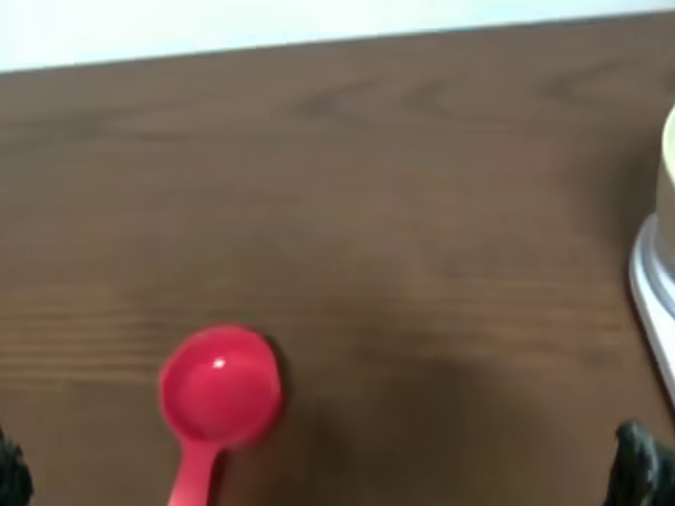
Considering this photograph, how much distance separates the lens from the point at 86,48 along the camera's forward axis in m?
0.58

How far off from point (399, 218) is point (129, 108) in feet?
0.89

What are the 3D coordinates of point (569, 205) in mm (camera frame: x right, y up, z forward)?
(158, 32, 423)

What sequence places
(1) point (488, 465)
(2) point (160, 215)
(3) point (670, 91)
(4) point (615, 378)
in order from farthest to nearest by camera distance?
(3) point (670, 91), (2) point (160, 215), (4) point (615, 378), (1) point (488, 465)

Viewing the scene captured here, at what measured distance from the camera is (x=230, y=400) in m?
0.34

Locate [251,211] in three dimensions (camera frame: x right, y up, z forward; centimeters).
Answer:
(-6.3, 3.0, 44.4)

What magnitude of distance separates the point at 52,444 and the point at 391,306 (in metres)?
0.21

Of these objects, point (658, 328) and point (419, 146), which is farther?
point (419, 146)

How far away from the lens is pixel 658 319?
335mm

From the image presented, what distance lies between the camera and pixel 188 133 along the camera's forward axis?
50.8 centimetres

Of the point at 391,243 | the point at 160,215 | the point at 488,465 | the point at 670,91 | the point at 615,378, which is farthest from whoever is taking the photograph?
the point at 670,91

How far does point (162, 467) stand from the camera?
0.33m

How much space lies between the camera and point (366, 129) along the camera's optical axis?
490 mm

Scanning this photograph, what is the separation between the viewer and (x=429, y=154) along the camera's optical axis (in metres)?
0.47

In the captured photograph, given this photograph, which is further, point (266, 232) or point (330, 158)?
point (330, 158)

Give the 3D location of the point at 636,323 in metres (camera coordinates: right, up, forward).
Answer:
(0.173, -0.041, 0.361)

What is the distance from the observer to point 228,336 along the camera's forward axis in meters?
0.34

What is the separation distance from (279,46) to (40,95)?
22.6cm

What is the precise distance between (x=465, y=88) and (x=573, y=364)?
0.26m

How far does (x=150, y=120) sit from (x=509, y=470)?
39.4cm

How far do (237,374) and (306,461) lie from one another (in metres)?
0.06

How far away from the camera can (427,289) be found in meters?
0.39

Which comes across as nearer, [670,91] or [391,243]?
[391,243]
